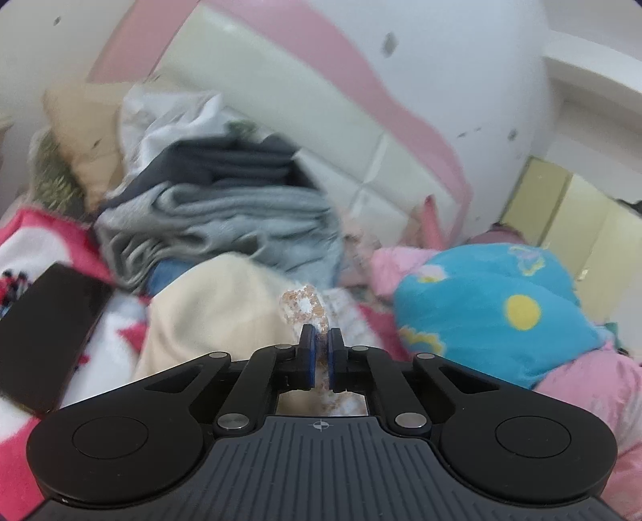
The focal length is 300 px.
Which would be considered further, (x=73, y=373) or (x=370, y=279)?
(x=370, y=279)

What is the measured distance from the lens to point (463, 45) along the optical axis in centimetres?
90.1

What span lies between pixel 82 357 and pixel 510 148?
79.62 inches

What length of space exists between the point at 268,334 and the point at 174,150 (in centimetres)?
19.7

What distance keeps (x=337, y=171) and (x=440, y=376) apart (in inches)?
30.54

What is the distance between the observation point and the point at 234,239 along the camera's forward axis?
27.1 cm

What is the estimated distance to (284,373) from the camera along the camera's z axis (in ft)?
0.307

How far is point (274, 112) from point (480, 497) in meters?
0.727

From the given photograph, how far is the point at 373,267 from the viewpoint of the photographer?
62.5 cm

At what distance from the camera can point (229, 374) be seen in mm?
88

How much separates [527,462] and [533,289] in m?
0.458

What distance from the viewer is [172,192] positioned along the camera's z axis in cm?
24.0

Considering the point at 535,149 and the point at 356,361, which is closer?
the point at 356,361

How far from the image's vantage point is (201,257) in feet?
0.837

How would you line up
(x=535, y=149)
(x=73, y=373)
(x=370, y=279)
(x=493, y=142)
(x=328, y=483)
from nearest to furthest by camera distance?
(x=328, y=483) < (x=73, y=373) < (x=370, y=279) < (x=493, y=142) < (x=535, y=149)

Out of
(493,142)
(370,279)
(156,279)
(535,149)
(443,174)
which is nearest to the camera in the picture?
(156,279)

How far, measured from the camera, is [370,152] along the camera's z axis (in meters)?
0.844

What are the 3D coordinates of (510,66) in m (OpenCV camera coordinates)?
(1.031, -1.069, 1.123)

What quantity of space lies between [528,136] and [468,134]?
34.00 inches

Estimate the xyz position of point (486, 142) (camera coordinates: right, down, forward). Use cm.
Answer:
(85.0, -62.5, 129.2)

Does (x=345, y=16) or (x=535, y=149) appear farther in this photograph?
(x=535, y=149)

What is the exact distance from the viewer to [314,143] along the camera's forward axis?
2.380ft

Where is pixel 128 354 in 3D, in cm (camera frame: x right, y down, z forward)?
(-16.0, 7.5, 20.4)
